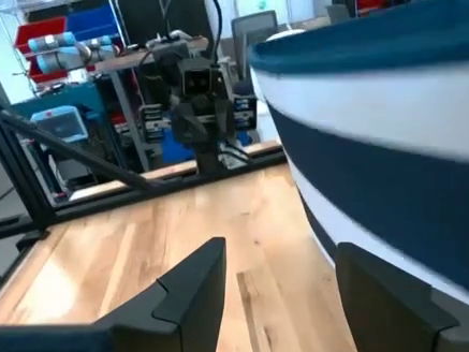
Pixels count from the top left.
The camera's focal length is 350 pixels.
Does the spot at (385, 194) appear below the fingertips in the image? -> no
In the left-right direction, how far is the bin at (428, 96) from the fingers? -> right by 52 mm
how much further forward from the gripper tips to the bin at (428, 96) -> ~29 mm
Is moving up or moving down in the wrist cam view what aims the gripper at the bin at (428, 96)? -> up
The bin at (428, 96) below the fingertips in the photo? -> no
